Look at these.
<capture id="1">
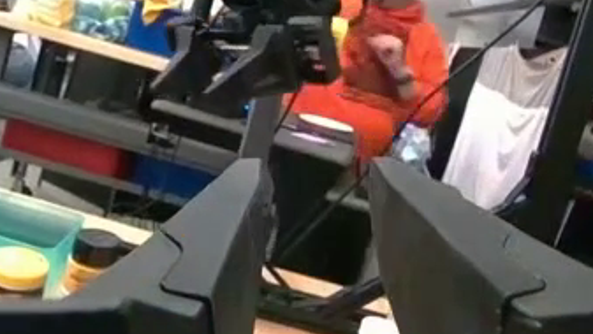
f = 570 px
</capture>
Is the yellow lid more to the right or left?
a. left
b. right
a
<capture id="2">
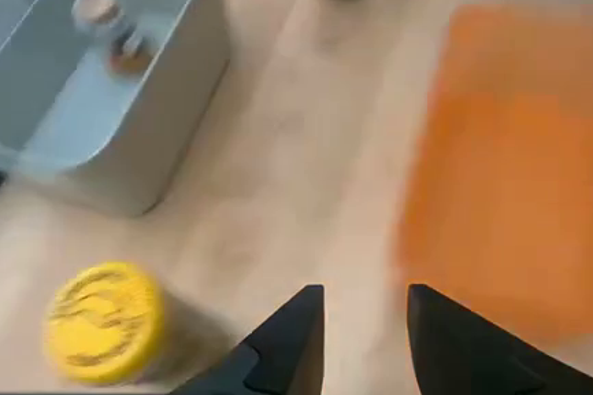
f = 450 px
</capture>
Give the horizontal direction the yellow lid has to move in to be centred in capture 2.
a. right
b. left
a
